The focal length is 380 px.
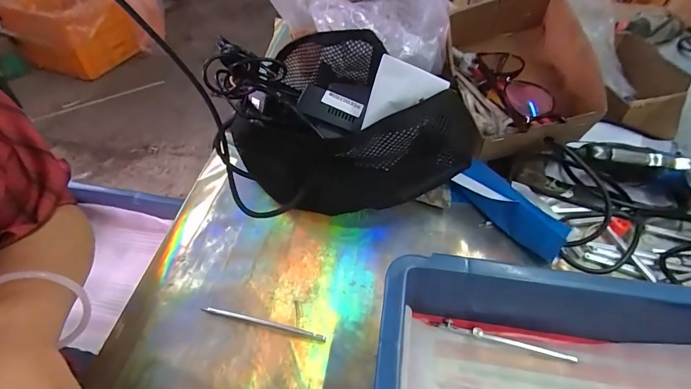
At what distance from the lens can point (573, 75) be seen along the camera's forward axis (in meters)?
0.39

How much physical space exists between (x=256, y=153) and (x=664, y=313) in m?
0.35

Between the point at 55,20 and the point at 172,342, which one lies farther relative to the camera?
the point at 55,20

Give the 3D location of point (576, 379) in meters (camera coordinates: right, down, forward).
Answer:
(0.170, 0.136, 0.280)

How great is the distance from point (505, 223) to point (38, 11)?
1.95 meters

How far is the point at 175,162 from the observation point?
1268 millimetres

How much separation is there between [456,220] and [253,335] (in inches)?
8.64

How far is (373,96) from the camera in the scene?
31.4 centimetres

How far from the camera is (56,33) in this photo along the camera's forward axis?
1.55m

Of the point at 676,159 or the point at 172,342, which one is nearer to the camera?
the point at 172,342

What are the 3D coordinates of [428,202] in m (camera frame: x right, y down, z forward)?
(0.084, 0.008, 0.383)

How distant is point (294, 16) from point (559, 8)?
1.169 ft

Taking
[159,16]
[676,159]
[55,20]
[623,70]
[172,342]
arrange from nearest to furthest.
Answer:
[172,342], [676,159], [623,70], [55,20], [159,16]

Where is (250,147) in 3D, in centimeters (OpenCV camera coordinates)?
(-9.5, -4.7, 37.9)

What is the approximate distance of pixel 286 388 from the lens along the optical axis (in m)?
0.28

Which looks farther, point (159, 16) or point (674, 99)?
point (159, 16)

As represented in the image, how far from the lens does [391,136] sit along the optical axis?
32.5 cm

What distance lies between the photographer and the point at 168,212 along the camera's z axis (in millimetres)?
689

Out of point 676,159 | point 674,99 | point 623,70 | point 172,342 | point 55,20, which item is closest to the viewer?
point 172,342

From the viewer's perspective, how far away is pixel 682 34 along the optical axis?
0.64m

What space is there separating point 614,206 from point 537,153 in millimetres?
88

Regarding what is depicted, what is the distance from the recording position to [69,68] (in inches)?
64.02

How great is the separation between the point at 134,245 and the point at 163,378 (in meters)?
0.48
